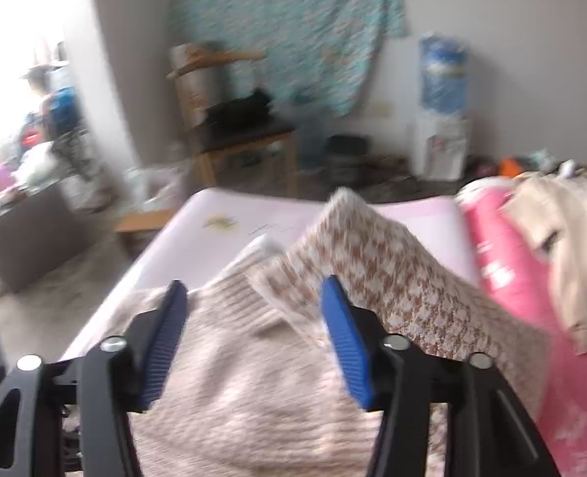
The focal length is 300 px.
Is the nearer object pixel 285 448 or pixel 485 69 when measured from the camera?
pixel 285 448

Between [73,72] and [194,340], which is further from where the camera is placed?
[73,72]

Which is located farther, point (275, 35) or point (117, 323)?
point (275, 35)

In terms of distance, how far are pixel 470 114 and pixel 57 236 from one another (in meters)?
2.273

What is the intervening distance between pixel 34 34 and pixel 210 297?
269.0 centimetres

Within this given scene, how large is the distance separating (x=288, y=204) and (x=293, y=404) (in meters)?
0.402

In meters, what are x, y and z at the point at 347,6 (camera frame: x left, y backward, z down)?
(-0.327, -1.211, -1.169)

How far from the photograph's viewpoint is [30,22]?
121.7 cm

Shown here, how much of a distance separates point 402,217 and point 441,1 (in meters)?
1.417

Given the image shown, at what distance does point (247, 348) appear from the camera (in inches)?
12.81

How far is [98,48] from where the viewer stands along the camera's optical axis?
3.340 ft

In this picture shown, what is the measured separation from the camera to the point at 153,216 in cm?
113.5

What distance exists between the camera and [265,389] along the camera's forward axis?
289mm

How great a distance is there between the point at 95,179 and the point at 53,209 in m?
0.505

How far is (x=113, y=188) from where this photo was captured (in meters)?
1.587

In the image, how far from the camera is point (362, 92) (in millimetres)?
1509

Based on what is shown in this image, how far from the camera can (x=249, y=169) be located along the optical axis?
1729 millimetres

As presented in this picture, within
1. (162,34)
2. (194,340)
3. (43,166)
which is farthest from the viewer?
(162,34)

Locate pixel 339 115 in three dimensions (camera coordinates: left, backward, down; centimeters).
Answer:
(-26.7, -156.2, -66.5)

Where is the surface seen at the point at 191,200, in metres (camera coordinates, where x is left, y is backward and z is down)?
(0.222, -0.635, -0.082)

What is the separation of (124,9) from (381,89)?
1467 mm

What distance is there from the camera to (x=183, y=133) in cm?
170.3

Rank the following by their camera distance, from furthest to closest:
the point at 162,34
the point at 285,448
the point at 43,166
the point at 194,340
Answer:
1. the point at 162,34
2. the point at 43,166
3. the point at 194,340
4. the point at 285,448
